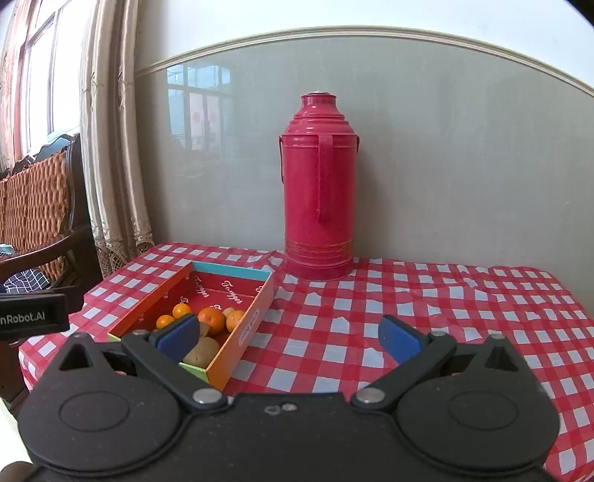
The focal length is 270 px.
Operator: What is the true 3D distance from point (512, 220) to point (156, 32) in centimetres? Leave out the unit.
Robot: 114.9
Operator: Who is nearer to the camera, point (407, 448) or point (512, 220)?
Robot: point (407, 448)
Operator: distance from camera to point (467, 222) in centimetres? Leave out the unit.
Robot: 56.4
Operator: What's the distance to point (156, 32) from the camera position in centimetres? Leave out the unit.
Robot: 58.3
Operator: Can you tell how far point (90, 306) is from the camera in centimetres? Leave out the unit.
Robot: 45.1
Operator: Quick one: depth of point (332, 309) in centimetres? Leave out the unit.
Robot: 46.5
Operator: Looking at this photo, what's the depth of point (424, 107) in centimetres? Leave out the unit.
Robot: 50.0
